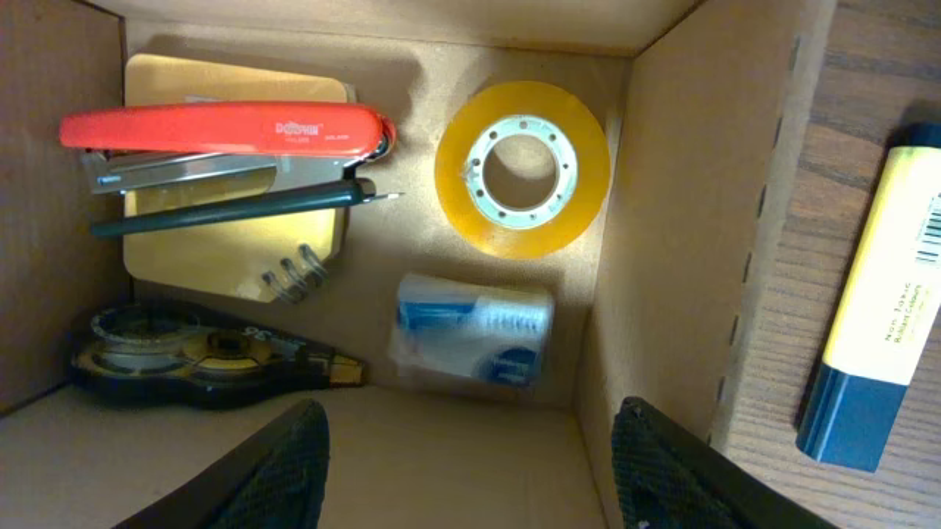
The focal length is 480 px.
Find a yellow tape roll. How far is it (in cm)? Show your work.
Position in the image: (518, 109)
Edge pixels: (435, 170), (609, 170)
Size in the image = 609 − 435 = 174 px
Actual size ≈ 5.6 cm
Distance = focal length × actual size / size in the image = 480 × 5.6 / 174 = 15.4 cm
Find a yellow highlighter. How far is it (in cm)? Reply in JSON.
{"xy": [890, 301], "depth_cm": 15.3}
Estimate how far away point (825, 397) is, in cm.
16.5
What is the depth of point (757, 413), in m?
0.18
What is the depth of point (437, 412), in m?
0.17
